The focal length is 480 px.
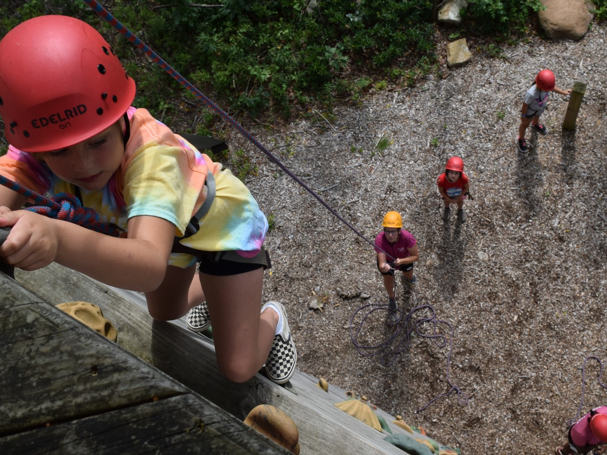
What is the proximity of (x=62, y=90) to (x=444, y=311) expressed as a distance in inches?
180

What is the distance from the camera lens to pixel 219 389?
2.26 m

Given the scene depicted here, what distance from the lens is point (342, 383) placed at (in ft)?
17.0

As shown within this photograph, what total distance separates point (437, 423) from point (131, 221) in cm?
418

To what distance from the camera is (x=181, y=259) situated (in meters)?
2.56

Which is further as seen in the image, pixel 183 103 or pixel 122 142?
pixel 183 103

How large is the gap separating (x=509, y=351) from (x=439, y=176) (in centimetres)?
216

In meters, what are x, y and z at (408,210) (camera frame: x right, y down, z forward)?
(1.27, -0.21, 5.90)

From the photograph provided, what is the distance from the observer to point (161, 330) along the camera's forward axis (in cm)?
243

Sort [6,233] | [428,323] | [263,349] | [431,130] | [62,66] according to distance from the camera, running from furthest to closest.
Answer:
[431,130] → [428,323] → [263,349] → [62,66] → [6,233]

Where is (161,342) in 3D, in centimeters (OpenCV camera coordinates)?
(-72, 58, 240)

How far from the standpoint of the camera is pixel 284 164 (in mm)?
6393

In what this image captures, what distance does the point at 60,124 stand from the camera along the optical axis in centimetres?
172

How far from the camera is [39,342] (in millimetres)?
647

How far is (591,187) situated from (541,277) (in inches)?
49.6

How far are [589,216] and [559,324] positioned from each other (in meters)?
1.31

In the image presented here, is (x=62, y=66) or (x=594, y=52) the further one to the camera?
(x=594, y=52)

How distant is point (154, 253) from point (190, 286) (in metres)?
1.86

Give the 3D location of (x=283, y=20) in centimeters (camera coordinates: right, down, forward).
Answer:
(-30, -305, 707)

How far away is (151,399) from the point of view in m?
0.64

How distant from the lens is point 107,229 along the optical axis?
1.85 metres

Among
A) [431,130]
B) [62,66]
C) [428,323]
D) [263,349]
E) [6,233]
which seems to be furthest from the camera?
[431,130]
